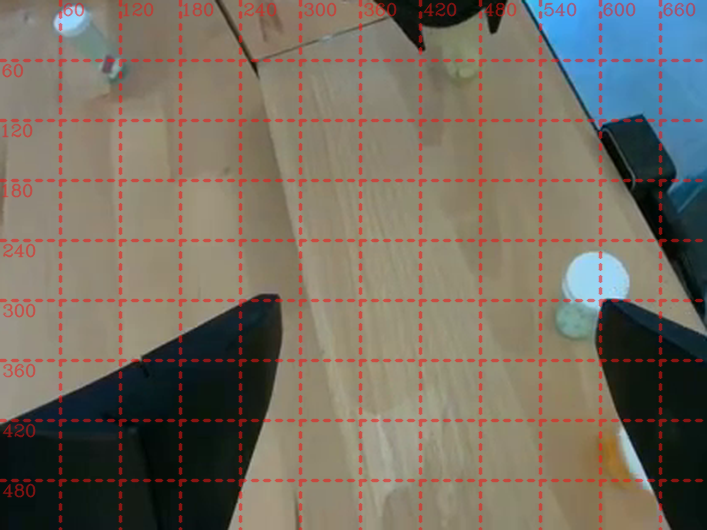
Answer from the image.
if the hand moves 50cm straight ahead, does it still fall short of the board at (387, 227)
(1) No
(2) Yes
(1)
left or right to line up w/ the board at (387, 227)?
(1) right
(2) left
(2)
